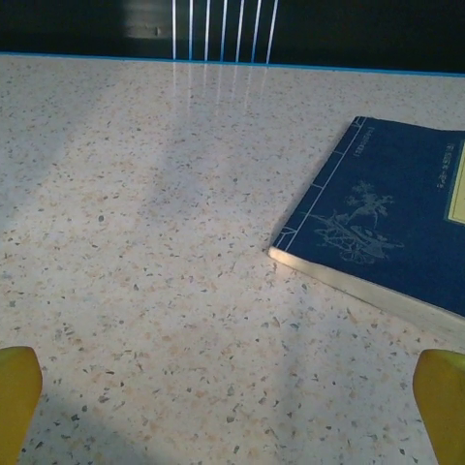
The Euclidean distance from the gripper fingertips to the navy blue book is 182 mm.
